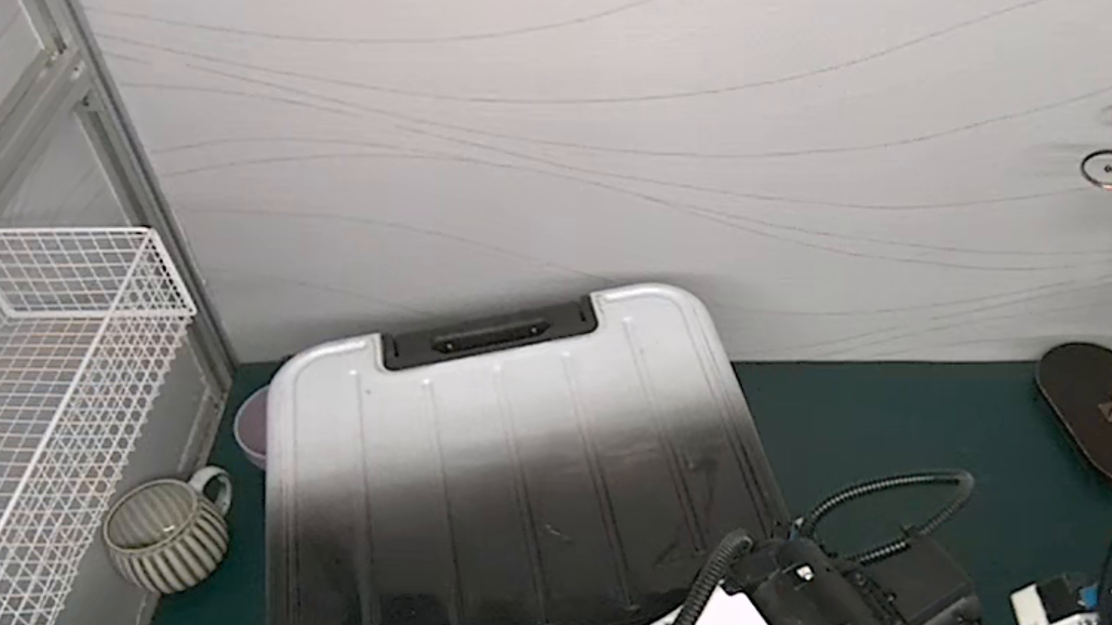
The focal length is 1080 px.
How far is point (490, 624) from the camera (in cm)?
75.1
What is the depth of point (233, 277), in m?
1.165
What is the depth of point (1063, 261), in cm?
119.7
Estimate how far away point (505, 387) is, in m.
0.912
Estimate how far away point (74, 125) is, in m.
0.985
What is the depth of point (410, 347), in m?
0.945
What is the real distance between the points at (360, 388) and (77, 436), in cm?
25.8
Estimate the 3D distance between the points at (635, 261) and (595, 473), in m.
0.385
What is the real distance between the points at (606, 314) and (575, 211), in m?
0.202
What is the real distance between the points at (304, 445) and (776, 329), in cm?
53.0
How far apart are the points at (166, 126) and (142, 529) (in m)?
0.388
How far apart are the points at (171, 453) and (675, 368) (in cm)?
61.8
